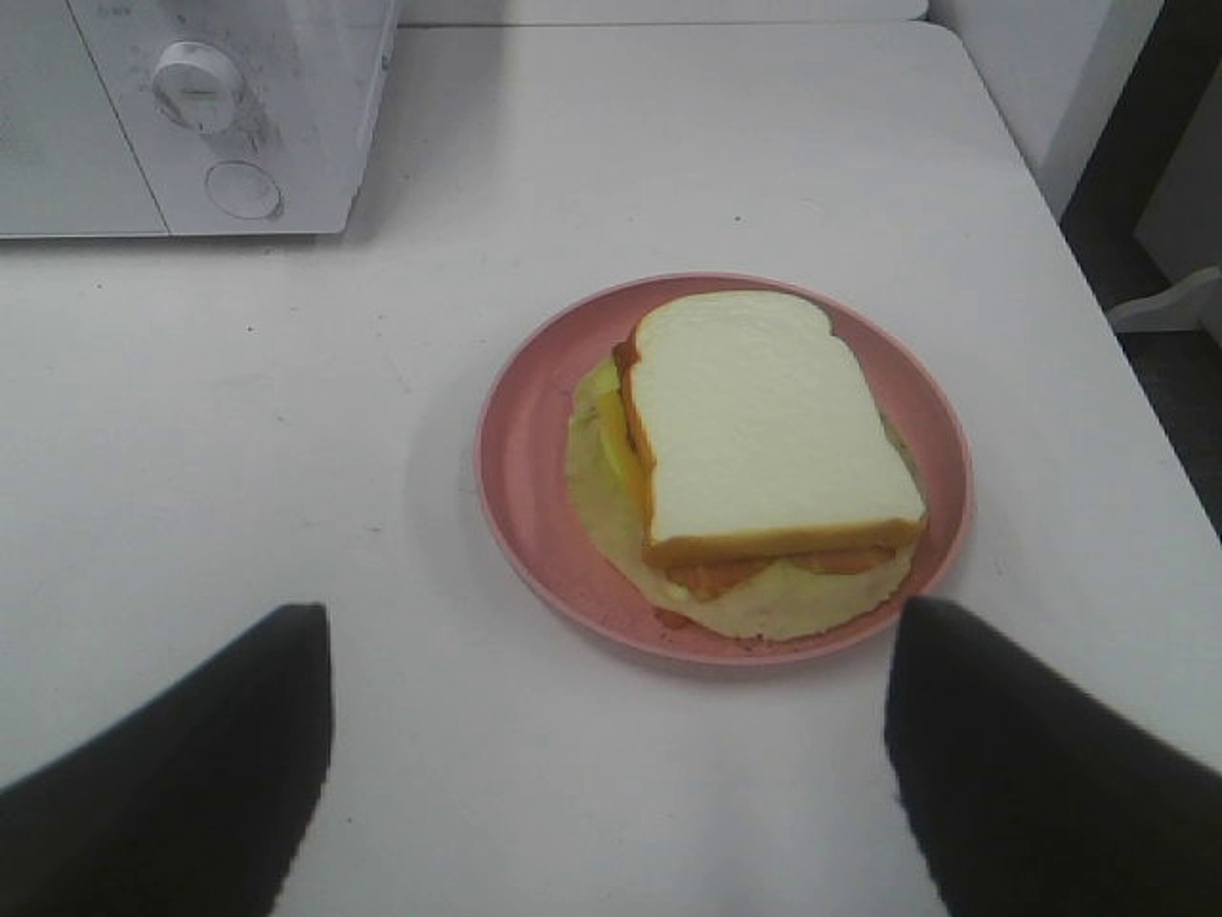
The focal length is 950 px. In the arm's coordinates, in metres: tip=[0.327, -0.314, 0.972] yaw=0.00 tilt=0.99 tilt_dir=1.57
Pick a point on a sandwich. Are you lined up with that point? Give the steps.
Sandwich: at (764, 430)
Going straight down, the gripper lands: below the image
Offset right in the image ≈ 0.069 m
Offset up in the image ≈ 0.176 m
Image right, in the arm's axes = (cos(yaw), sin(yaw)) = (cos(0.00), sin(0.00)) = (1.000, 0.000)
Image up, in the arm's axes = (-sin(yaw), cos(yaw)) = (0.000, 1.000)
Move = offset right · image right + offset up · image up = 0.069 · (1.000, 0.000) + 0.176 · (0.000, 1.000) = (0.069, 0.176) m
Target = tip + move = (0.327, -0.314) + (0.069, 0.176) = (0.396, -0.138) m
Length of the move = √(0.069² + 0.176²) = 0.189 m
Lined up (within 0.02 m)? 0.189 ≥ 0.02, so no
